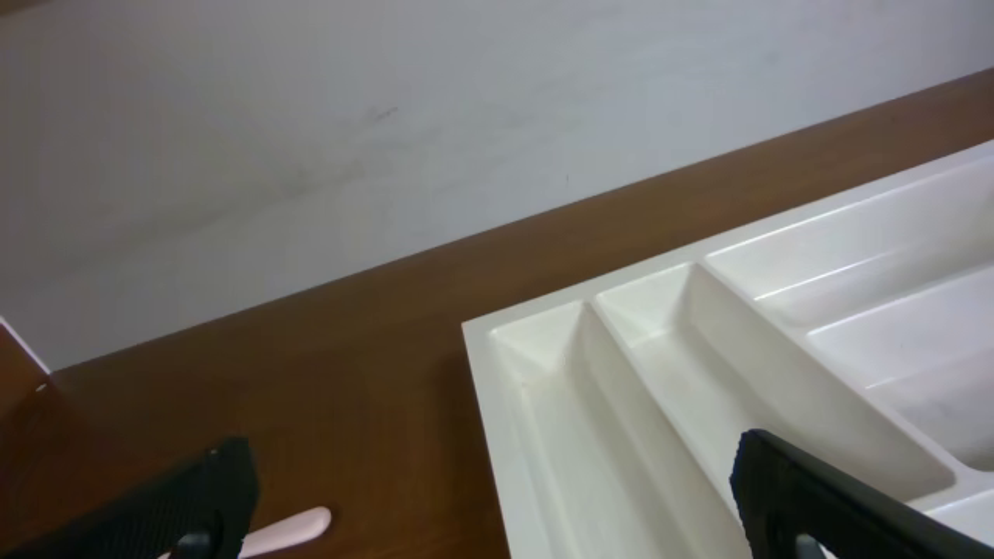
the tray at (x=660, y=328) horizontal side vs hand: right
forward reach from fingertips to the tray: 25.2 cm
